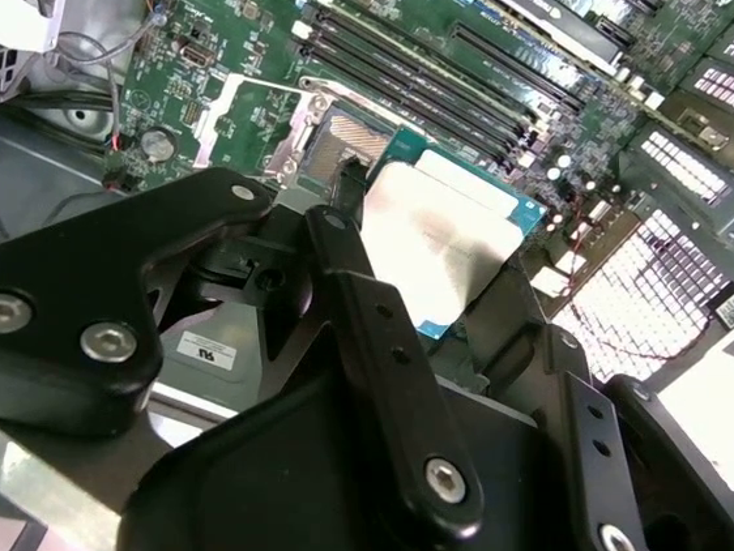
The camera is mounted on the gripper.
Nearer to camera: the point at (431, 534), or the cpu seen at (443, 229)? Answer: point at (431, 534)
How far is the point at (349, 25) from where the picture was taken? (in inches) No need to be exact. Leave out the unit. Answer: 11
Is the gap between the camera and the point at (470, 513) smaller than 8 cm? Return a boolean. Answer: true
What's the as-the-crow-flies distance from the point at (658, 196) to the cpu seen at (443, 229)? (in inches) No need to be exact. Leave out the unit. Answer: 9
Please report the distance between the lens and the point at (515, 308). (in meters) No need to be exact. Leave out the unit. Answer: 0.14
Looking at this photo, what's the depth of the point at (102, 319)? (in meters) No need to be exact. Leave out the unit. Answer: 0.07
